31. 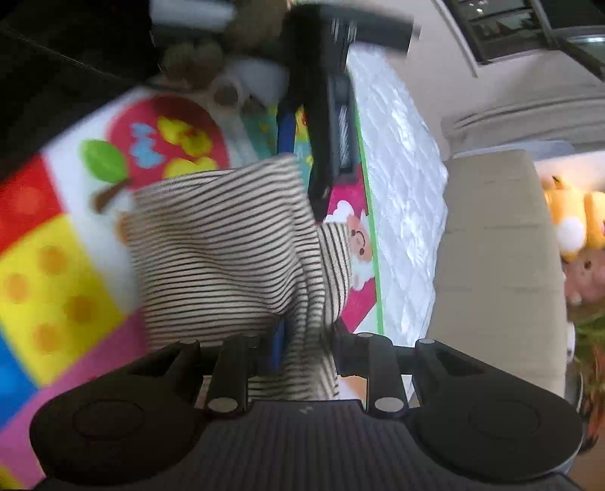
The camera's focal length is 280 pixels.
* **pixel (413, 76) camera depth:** 126.2 centimetres.
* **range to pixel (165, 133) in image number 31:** 20.8 centimetres.
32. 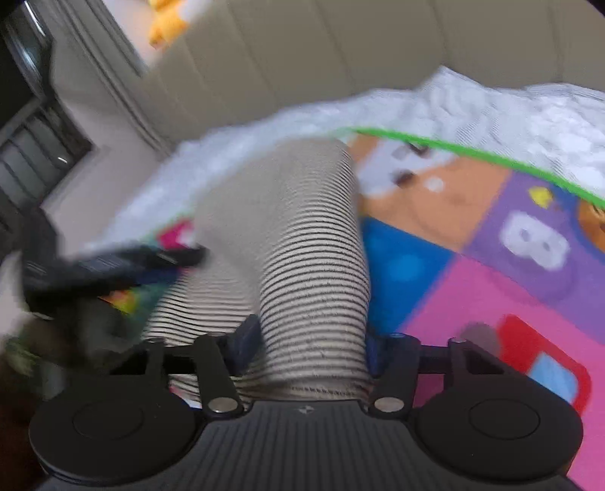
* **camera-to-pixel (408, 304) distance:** 16.7 centimetres.
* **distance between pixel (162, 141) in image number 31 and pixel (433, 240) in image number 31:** 60.6 centimetres.
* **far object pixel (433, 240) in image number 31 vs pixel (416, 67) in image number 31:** Pixel (416, 67) in image number 31.
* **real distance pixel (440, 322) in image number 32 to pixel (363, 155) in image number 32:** 20.8 centimetres.
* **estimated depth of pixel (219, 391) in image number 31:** 6.2 centimetres.
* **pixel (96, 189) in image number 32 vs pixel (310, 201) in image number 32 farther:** Pixel (96, 189) in image number 32.
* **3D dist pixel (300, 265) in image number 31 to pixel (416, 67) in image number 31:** 160.5 centimetres.
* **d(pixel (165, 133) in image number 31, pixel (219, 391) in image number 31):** 22.6 centimetres.
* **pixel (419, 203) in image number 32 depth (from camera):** 21.4 centimetres.
